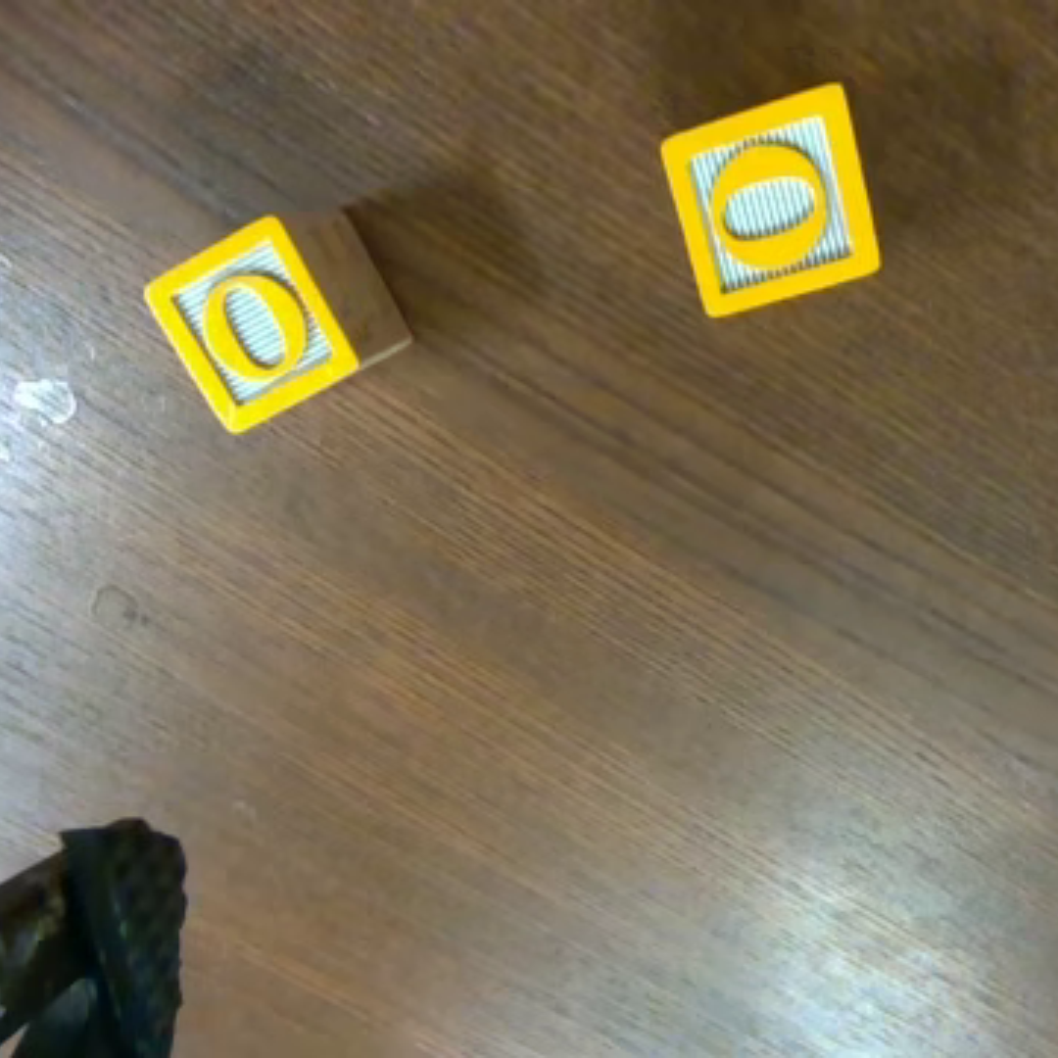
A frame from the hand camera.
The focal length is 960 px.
1. What is the depth value of the yellow-edged block at pixel column 274, row 310 (inches)?
Depth: 6.7 inches.
2. Compute the real length of the yellow-edged block at pixel column 274, row 310. Measure in inches.
It measures roughly 1.6 inches.
3. For my lab report, what is the width of the yellow block at pixel column 762, row 160 (inches)?
Just about 1.2 inches.
4. Give your best guess for how wide the yellow-edged block at pixel column 274, row 310 is. Measure in inches.
My estimate is 1.1 inches.
5. The yellow-edged block at pixel column 274, row 310 from the yellow block at pixel column 762, row 160, distance (inches)?
3.5 inches
